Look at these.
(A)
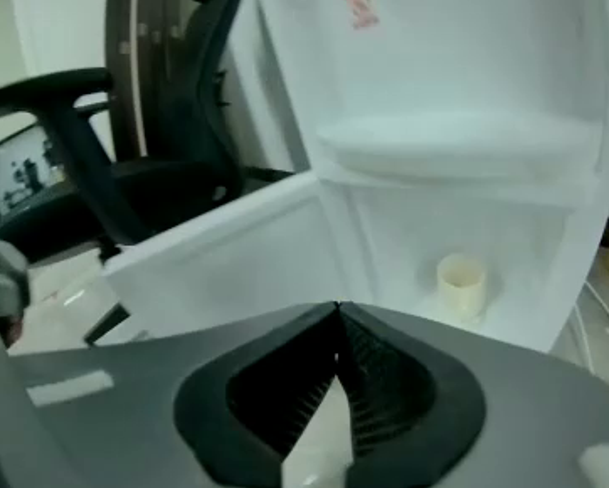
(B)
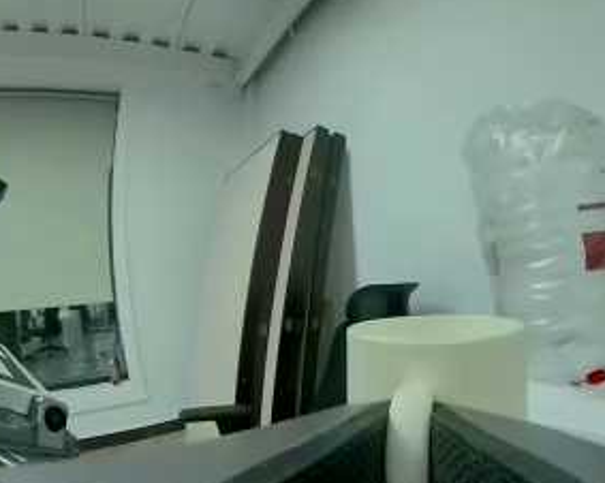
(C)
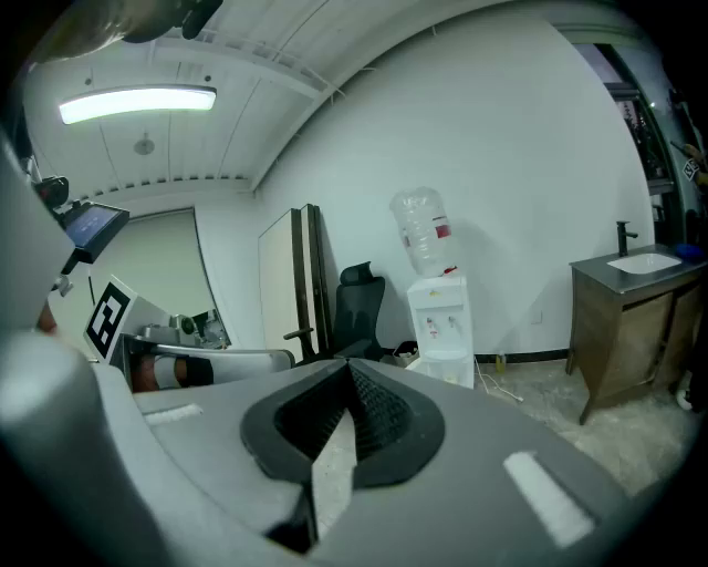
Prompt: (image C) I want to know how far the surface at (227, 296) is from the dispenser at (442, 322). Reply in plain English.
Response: Around 231.2 cm, point to point.

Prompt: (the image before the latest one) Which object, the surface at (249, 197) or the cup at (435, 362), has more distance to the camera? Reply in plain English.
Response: Looks like the surface at (249, 197).

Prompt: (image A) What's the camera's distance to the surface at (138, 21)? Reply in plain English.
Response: Roughly 64.6 cm from the viewpoint.

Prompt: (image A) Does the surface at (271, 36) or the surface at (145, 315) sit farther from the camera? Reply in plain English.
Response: Farther: the surface at (145, 315)

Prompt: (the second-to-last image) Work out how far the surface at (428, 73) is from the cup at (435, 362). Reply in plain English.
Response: ~121.5 cm

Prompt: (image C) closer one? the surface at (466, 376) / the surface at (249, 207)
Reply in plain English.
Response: The surface at (466, 376).

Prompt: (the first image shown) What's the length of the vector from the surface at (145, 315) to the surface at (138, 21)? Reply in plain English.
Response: Straight line: 104.2 cm.

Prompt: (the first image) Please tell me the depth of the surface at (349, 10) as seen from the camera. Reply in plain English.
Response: Close to 14.4 cm.

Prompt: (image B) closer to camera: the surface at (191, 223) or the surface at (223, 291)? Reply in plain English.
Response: the surface at (223, 291)

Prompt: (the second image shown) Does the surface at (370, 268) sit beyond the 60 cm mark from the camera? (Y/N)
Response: Y

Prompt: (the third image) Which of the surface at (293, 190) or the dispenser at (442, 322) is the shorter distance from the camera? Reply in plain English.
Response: The dispenser at (442, 322), I think.

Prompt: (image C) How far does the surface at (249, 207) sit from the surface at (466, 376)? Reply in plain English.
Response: My estimate is 306.5 cm.

